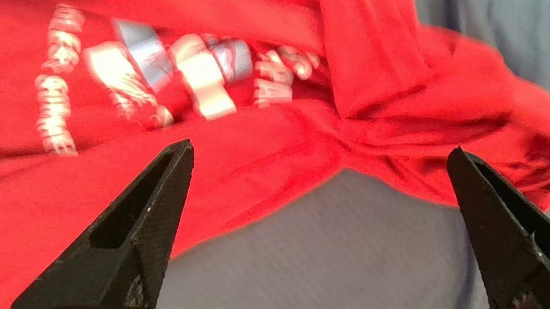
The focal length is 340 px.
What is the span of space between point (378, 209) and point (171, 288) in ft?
0.554

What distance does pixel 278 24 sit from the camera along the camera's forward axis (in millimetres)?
243

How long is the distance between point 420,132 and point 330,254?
117 millimetres

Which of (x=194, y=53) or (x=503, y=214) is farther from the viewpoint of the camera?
(x=194, y=53)

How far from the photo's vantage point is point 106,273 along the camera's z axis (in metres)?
0.068

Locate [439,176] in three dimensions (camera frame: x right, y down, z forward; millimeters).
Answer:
(128, 17, 253)

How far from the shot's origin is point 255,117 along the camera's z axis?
0.246 meters

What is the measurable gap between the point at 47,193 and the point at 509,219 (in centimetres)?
25.5

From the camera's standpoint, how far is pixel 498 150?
23.9 centimetres

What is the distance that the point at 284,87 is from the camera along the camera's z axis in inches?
10.02

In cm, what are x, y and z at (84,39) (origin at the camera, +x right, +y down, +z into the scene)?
(-13.1, -7.9, 23.9)

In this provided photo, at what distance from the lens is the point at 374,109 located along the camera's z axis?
0.252 meters

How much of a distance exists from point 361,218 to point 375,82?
10.6 centimetres

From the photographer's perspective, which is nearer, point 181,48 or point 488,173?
point 488,173

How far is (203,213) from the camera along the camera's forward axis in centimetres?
23.8

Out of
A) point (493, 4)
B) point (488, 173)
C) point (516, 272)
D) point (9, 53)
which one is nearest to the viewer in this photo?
point (516, 272)

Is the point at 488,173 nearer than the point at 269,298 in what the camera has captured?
Yes

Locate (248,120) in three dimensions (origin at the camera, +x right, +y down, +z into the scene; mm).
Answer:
(-18, -25, 245)

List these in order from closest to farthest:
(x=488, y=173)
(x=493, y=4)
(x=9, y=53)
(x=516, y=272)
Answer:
1. (x=516, y=272)
2. (x=488, y=173)
3. (x=9, y=53)
4. (x=493, y=4)

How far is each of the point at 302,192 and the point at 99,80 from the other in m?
0.162

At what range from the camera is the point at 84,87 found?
9.34 inches

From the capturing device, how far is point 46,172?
22.6 centimetres

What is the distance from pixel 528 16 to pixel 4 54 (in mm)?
417
